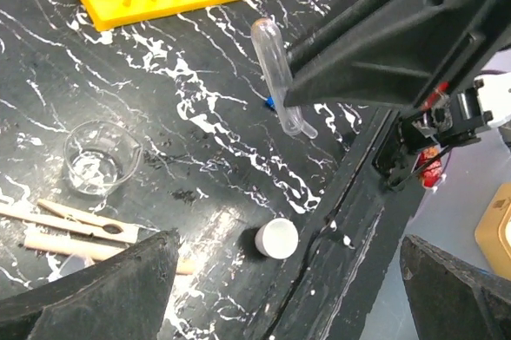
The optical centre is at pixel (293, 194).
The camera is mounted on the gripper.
1. Report the 3D vector pointing from the gripper's fingertips to the tiny white cup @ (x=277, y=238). Axes: x right, y forward, z up. Units: cm.
-1.5, 27.3, -3.1
